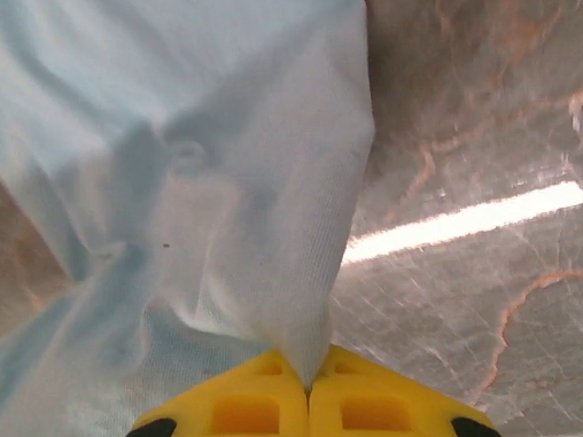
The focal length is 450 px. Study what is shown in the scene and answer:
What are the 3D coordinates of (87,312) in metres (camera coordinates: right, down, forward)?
(-0.081, 0.037, 0.183)

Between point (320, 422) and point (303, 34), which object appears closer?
point (320, 422)

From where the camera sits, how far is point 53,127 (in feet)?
0.644

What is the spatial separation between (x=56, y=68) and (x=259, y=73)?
0.090 metres

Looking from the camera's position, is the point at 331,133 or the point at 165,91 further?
the point at 165,91

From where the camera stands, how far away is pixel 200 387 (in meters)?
0.075

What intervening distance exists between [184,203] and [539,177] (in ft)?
0.425

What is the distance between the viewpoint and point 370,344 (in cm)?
20.2

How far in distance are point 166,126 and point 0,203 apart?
4.51 inches

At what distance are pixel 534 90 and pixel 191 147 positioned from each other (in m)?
0.123

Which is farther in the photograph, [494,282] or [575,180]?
[494,282]

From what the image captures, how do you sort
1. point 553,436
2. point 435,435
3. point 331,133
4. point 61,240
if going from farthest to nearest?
point 61,240 → point 553,436 → point 331,133 → point 435,435

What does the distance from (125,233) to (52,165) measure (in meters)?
0.046

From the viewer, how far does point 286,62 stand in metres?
0.151

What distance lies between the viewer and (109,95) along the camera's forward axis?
0.601 ft

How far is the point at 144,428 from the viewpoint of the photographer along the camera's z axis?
0.063 meters

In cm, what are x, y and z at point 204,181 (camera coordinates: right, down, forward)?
(-3.2, -1.4, 16.8)

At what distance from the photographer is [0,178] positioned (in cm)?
22.4

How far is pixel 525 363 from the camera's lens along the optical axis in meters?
0.183

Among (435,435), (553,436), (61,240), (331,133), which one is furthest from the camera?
(61,240)

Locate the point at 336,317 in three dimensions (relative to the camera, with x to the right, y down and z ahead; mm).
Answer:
(20, 44, 201)

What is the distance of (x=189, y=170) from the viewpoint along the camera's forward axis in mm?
174

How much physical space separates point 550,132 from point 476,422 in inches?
4.51
